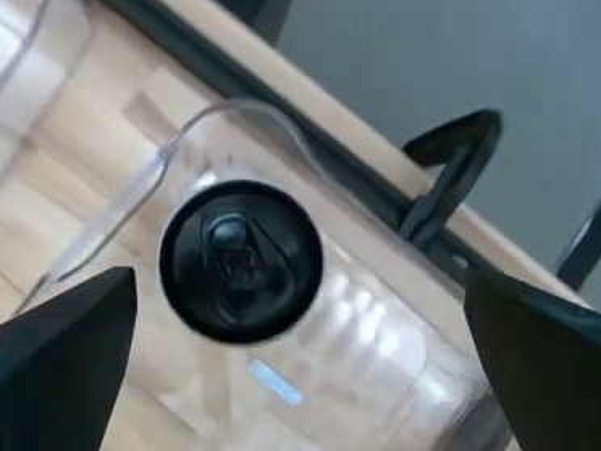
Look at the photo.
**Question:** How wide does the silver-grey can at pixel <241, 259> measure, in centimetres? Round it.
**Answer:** approximately 5 centimetres

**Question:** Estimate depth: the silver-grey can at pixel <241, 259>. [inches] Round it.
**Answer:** approximately 7 inches

